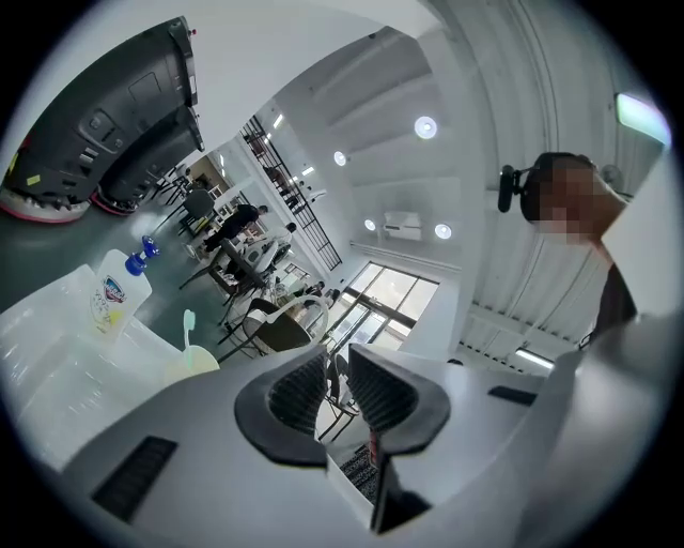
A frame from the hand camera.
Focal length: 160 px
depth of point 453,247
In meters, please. 4.88 m.
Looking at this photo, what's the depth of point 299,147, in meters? 5.75 m.
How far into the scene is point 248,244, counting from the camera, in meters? 1.55 m.
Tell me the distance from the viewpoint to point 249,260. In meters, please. 1.51 m.
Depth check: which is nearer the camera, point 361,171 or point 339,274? Point 361,171.
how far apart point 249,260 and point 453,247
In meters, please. 5.96 m.
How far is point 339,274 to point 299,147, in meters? 5.87 m.
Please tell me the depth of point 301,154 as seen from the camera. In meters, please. 6.08 m.
